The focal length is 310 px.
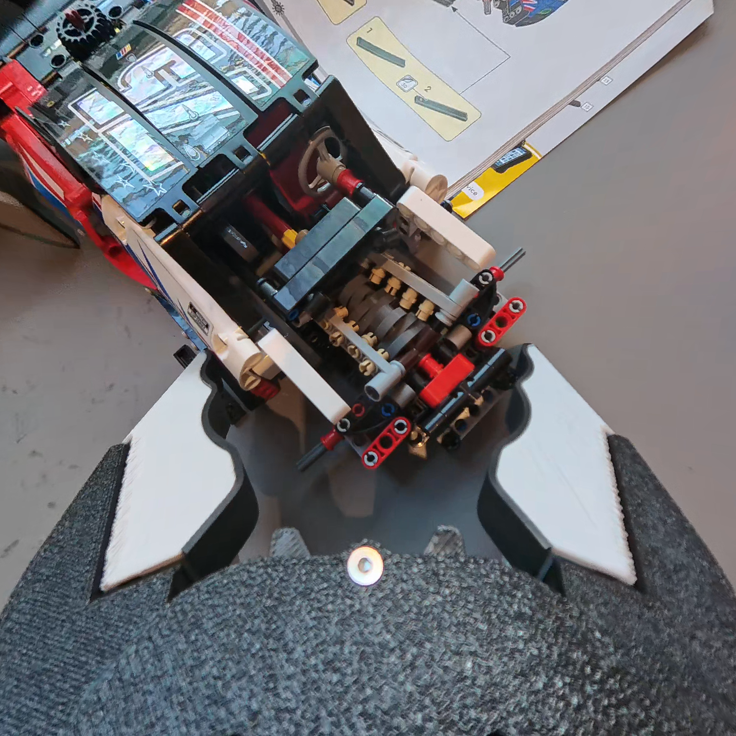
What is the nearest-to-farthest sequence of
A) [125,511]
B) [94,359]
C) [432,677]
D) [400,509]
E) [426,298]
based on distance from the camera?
[432,677] → [125,511] → [426,298] → [400,509] → [94,359]

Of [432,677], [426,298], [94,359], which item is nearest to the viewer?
[432,677]

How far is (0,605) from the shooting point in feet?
0.46

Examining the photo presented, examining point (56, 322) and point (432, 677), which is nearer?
point (432, 677)

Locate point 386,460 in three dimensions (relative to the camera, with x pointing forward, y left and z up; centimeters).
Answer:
(14.0, -0.9, -4.2)

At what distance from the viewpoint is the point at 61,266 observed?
6.78 inches

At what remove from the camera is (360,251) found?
4.18 inches

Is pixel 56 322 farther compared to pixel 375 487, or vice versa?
pixel 56 322

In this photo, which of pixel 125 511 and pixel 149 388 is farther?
pixel 149 388

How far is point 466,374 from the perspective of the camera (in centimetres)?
11.2

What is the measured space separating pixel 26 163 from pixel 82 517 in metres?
0.16

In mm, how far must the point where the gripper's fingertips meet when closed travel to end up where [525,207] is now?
105

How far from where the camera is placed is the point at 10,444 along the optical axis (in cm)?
15.5

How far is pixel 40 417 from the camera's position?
0.16 meters

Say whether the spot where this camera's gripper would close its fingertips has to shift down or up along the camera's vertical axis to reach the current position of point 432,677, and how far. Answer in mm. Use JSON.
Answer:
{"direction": "down", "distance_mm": 54}

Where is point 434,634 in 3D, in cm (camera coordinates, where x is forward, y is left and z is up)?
(4.4, -0.9, -3.8)

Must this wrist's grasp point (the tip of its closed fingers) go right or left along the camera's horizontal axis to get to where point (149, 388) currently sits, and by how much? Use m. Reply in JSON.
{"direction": "left", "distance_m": 0.109}

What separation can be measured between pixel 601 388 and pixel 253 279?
0.15m

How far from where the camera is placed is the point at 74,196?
0.388ft

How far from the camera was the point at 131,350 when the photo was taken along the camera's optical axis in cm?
16.0

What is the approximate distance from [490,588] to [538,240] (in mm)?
157

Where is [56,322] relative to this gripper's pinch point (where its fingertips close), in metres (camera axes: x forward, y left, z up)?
(0.013, 0.167, 0.010)

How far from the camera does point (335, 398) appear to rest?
10.2 cm

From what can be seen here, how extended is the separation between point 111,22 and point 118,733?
203 millimetres

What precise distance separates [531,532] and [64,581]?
0.276 feet

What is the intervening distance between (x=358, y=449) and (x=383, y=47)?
0.732 feet

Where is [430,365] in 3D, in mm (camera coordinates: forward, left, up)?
(114, -23, 1)
